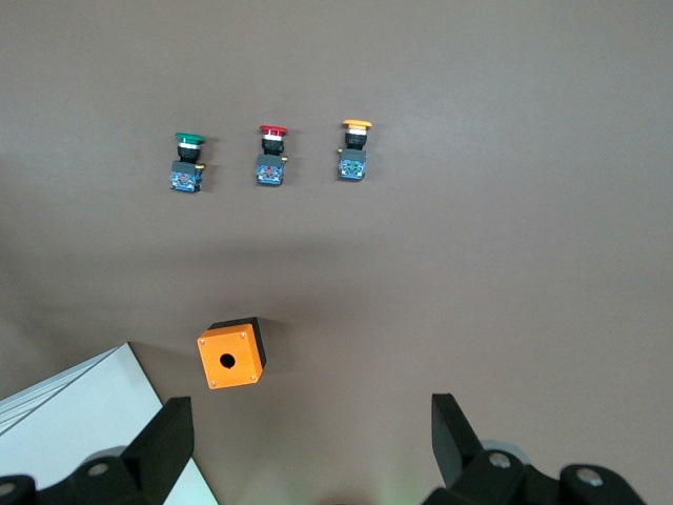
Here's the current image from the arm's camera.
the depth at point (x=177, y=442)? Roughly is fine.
14 cm.

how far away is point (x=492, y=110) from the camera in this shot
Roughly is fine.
55 cm.

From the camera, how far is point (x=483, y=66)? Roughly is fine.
54 cm.

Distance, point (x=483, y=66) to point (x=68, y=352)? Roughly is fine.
75 cm.

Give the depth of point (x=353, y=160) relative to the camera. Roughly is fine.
55 cm.

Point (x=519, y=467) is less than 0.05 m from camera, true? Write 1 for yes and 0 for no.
0

